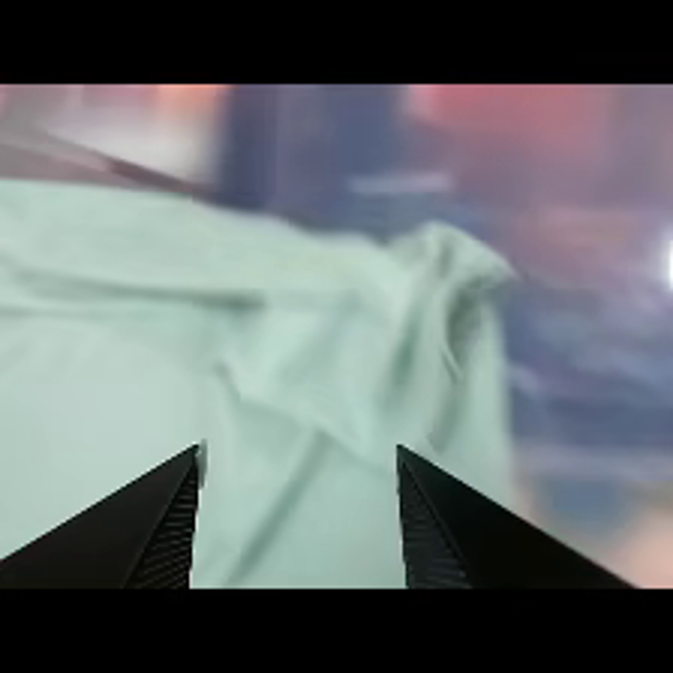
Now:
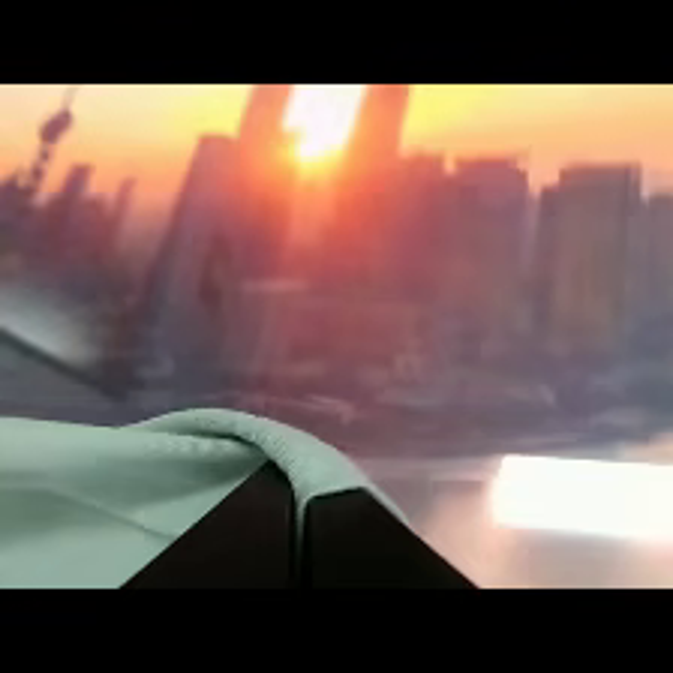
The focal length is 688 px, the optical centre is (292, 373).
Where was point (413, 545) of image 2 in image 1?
on the gripper
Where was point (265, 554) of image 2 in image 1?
on the gripper
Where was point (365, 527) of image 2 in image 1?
on the gripper
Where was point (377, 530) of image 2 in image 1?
on the gripper
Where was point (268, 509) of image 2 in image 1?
on the gripper
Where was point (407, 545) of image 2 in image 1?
on the gripper
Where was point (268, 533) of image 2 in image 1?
on the gripper
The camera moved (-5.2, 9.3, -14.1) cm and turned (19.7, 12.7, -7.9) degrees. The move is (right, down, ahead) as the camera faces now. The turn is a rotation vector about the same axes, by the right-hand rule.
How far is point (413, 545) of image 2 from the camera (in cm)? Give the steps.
Same point in image 1: it moves with the camera, so can't triangulate
Estimated depth ≈ 13.4 cm
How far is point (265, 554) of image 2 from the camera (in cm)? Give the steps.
Same point in image 1: it moves with the camera, so can't triangulate
Estimated depth ≈ 13.3 cm
